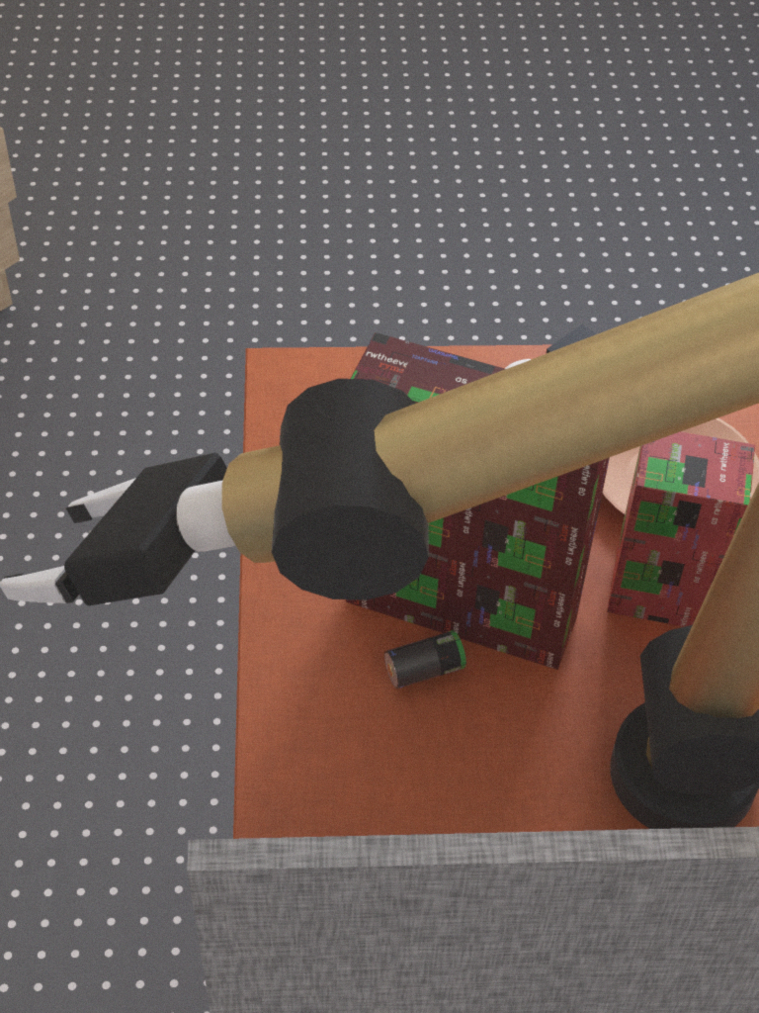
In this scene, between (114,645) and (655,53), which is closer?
(114,645)

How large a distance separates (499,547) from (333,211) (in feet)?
6.223

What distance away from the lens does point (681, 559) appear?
4.199 ft

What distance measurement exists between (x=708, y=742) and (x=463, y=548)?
0.816 feet

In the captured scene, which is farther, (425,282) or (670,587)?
(425,282)

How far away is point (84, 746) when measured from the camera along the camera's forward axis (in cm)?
225.0

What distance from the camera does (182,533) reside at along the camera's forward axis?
0.953 meters

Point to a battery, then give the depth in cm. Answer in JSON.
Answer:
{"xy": [425, 659], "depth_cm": 128.5}

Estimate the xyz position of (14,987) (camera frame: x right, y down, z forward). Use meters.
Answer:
(-0.474, 0.624, 2.021)

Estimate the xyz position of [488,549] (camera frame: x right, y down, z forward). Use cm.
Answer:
(8.6, 3.4, 123.0)

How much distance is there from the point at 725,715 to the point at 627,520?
0.214 metres

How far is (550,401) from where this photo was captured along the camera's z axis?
85.3 centimetres

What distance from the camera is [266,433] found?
1.481 metres

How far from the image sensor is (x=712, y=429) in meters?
1.473

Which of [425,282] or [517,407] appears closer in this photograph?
[517,407]

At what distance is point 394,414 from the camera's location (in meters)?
0.893

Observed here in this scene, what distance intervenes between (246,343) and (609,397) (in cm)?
198.0

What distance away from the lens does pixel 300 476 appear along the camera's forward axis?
2.872 ft
